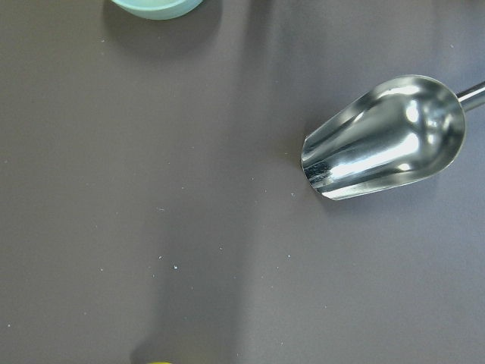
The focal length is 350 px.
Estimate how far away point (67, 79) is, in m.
0.393
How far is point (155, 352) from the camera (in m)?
0.366
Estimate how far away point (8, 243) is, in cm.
38.5
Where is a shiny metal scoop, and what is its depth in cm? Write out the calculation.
Pixel: (399, 134)
Opposite edges: (380, 84), (412, 182)
Size in the image = sqrt((412 - 380)^2 + (182 - 84)^2) = 103 px
Real size ≈ 9.7 cm
Distance = focal length * real size / size in the image = 350 * 9.7 / 103 = 33.0 cm
